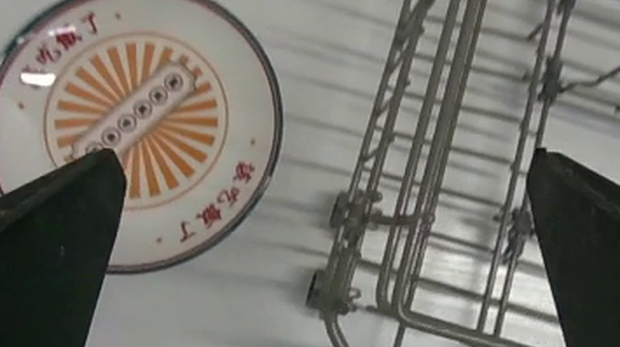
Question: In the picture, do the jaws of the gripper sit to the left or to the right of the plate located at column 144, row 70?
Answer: Right.

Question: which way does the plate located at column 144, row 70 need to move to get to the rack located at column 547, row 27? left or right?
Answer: Right.

